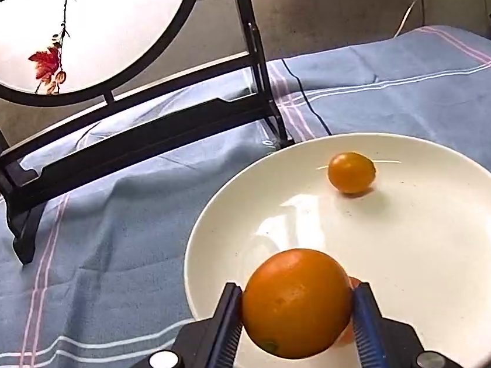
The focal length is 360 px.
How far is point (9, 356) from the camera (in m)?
0.23
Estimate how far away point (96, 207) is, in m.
0.38
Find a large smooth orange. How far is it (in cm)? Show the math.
Location: (299, 296)
Endpoints: (242, 303), (351, 303)
Apparent size = 351 - 242 = 109 px
True size ≈ 3.5 cm
Depth = focal length * true size / apparent size = 360 * 3.5 / 109 = 11.6 cm
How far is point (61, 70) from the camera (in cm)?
30.2
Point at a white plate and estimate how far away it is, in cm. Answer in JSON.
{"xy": [442, 243], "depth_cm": 26.6}
